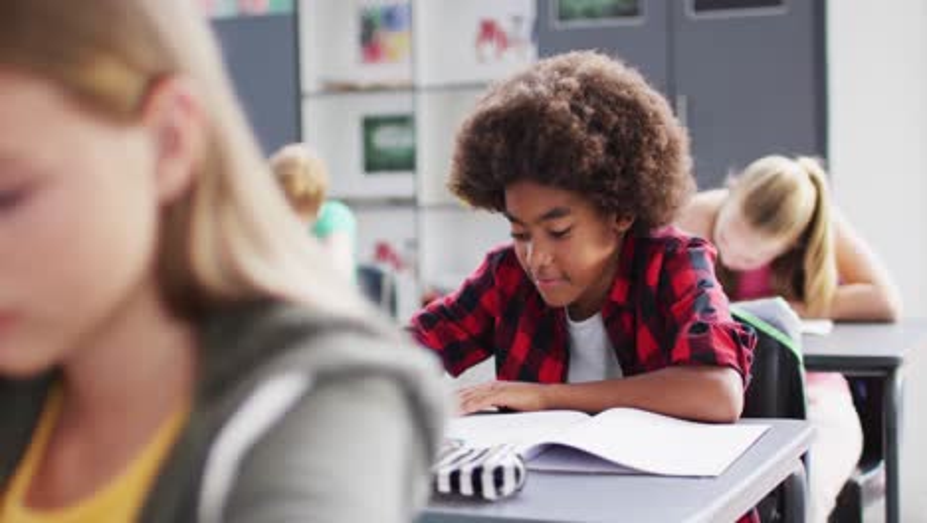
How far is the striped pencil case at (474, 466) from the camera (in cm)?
157.3
